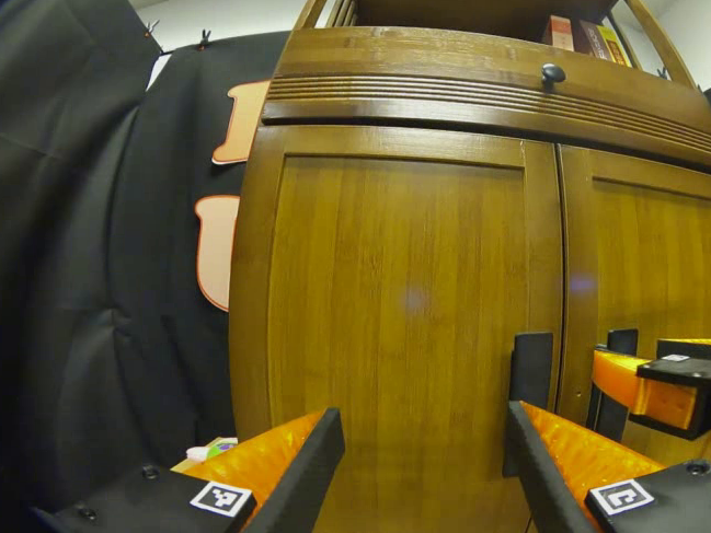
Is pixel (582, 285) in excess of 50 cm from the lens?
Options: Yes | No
No
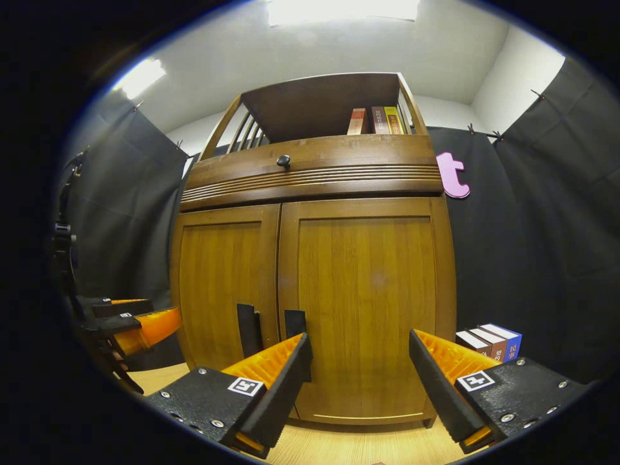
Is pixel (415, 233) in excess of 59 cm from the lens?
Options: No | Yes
No
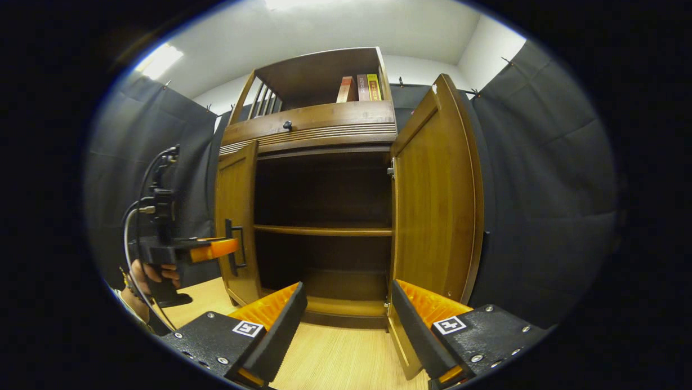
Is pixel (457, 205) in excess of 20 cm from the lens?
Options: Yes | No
No
